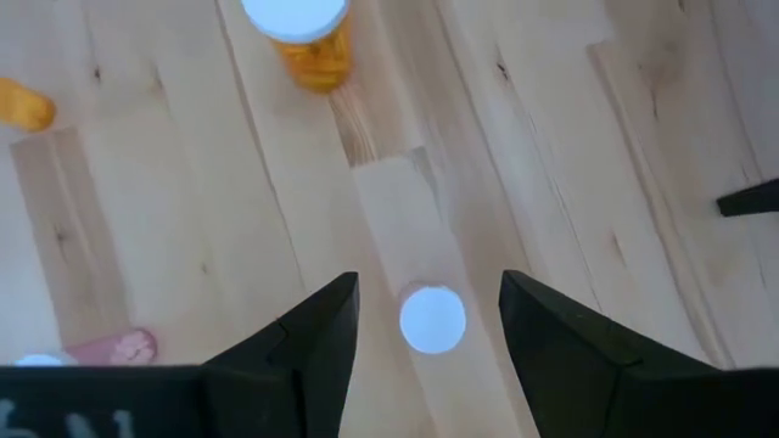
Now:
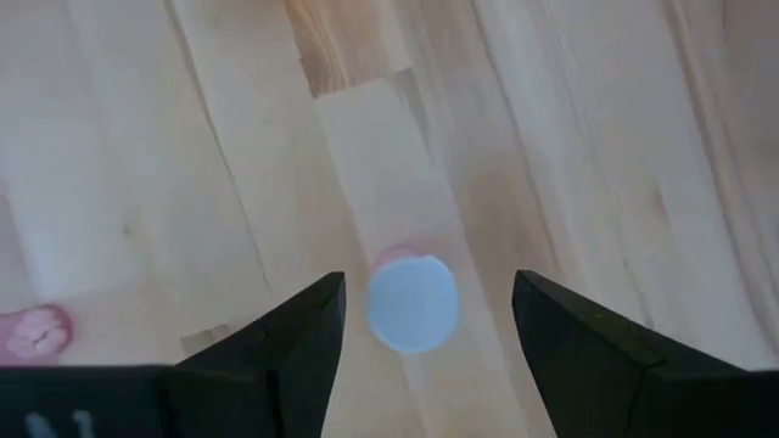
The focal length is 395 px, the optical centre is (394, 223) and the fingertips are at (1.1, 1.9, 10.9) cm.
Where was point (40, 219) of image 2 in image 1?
[139, 260]
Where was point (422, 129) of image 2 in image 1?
[434, 192]
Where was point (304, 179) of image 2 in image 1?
[343, 229]
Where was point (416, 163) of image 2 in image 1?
[428, 216]
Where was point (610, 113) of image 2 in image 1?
[574, 178]
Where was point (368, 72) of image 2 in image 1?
[391, 149]
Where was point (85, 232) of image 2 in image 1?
[172, 270]
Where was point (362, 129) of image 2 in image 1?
[386, 191]
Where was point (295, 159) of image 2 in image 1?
[336, 215]
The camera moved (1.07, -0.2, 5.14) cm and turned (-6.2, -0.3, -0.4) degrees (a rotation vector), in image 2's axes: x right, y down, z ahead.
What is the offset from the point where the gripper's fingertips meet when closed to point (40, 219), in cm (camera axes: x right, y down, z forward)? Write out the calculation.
Same point in image 1: (139, 260)
Lens distortion: small
Without the rotation = (139, 260) rotated by (6.2, 0.3, 0.4) degrees = (143, 215)
Parallax in x = 143 − 40 = 103 px
Pixels from centre = 143 − 394 = -251 px
Depth = (focal length × move right − pixels from centre × move ahead) / parallax = (395 × 1.07 − (-251) × 5.14) / 103 = (422.65 − (-1290.14)) / 103 = 1712.79 / 103 = 16.6 cm
Right of the camera ≈ -15.1 cm
Down from the camera ≈ -0.2 cm
Offset = (right, down, depth) − fingertips = (-15.1, -0.2, 16.6) − (1.1, 1.9, 10.9) = (-16.2, -2.1, 5.7) cm
Would closing now pinch that exact spot? no
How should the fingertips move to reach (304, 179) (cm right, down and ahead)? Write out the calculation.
Same point in image 1: (343, 229)
Lens distortion: small
Without the rotation = (343, 229) rotated by (6.2, 0.3, 0.4) degrees = (345, 186)
Parallax in x = 345 − 304 = 41 px
Pixels from centre = 345 − 394 = -49 px
Depth = (focal length × move right − pixels from centre × move ahead) / parallax = (395 × 1.07 − (-49) × 5.14) / 41 = (422.65 − (-251.86)) / 41 = 674.51 / 41 = 16.5 cm
Right of the camera = (x − centre x) × depth / focal length = (304 − 394) × 16.5 / 395 = -3.8 cm
Down from the camera = (y − centre y) × depth / focal length = (179 − 223) × 16.5 / 395 = -1.8 cm
Offset = (right, down, depth) − fingertips = (-3.8, -1.8, 16.5) − (1.1, 1.9, 10.9) = (-4.9, -3.7, 5.6) cm
Would closing now pinch that exact spot? no
